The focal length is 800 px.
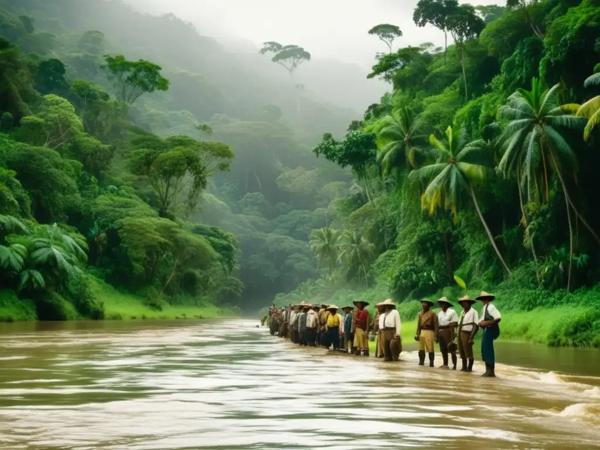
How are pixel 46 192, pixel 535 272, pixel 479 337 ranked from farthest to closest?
pixel 46 192 → pixel 535 272 → pixel 479 337

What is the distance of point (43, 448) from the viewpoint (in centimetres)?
729

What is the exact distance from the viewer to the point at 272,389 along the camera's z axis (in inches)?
514

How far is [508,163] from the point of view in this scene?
36.9m

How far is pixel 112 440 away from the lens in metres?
7.79

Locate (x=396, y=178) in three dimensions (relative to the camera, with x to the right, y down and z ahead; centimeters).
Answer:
(650, -314, 5378)

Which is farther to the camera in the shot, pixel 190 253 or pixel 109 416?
pixel 190 253

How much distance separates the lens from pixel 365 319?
2316 cm

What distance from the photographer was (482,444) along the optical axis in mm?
7703

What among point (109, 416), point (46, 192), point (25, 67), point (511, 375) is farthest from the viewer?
point (25, 67)

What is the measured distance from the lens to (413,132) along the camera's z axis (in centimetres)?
5034

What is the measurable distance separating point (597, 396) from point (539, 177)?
25686 millimetres

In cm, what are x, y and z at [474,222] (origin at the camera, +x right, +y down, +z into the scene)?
(1005, -15, 4584)

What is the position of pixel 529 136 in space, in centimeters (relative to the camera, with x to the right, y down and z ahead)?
(1005, -385, 3484)

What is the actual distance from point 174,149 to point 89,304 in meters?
17.4

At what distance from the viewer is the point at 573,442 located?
26.4 ft

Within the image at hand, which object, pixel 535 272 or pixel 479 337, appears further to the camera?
pixel 535 272

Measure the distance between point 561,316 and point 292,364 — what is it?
50.8 feet

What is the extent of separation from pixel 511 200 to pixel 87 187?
40.9 m

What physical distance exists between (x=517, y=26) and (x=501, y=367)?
32.5 meters

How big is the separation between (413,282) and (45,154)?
2876 cm

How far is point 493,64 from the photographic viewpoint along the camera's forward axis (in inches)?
2048

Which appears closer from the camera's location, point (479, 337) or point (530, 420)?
point (530, 420)
